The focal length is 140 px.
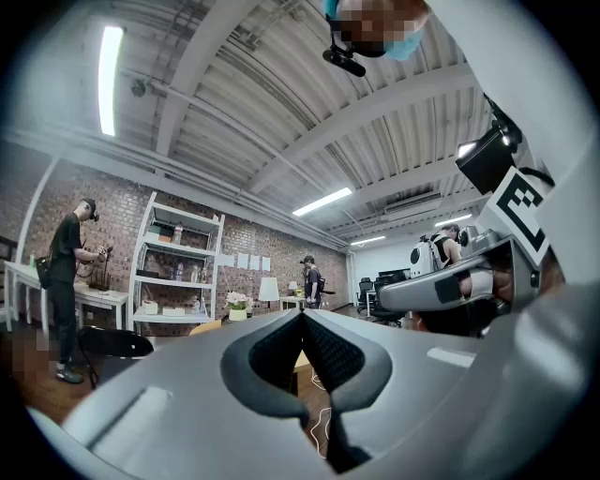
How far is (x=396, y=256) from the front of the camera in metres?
4.670

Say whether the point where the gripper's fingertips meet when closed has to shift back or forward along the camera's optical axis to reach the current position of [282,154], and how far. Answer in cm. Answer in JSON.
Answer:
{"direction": "forward", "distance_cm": 175.0}

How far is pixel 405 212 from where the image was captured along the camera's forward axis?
9.718 ft

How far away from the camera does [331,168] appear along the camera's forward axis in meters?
2.288

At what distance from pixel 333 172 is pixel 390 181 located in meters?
1.124

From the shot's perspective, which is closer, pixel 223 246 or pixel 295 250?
pixel 223 246

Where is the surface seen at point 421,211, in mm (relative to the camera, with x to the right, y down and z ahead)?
(3080, -730, 2888)

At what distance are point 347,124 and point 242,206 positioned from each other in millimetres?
2358

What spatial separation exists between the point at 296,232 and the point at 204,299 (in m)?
2.725

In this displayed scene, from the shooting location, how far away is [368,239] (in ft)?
14.974

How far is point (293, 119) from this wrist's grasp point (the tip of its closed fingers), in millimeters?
2036

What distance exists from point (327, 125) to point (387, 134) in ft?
3.034

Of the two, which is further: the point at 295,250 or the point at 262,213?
the point at 295,250

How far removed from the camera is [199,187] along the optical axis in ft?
7.003

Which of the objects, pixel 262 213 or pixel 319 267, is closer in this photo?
pixel 262 213

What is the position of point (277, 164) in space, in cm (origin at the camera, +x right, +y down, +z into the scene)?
(-32.8, -111.7, 192.6)

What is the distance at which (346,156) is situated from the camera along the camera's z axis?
1.993 meters

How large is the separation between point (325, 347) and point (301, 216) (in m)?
3.581

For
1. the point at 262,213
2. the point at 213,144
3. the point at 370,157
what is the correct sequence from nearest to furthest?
the point at 213,144
the point at 370,157
the point at 262,213

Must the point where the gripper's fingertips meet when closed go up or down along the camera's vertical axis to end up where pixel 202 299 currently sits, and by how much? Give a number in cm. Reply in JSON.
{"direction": "down", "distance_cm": 85.2}

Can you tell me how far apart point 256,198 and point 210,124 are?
1381mm

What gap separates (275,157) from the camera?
2.035 m

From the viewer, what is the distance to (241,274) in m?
2.467

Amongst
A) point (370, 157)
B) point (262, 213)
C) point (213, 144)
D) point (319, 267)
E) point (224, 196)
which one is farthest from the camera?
point (319, 267)

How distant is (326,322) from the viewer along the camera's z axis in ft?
0.273

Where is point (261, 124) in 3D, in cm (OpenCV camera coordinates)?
(-48.8, -148.6, 147.8)

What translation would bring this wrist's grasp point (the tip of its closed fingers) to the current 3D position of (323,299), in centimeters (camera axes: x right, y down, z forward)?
(76.4, 181.7, 411.6)
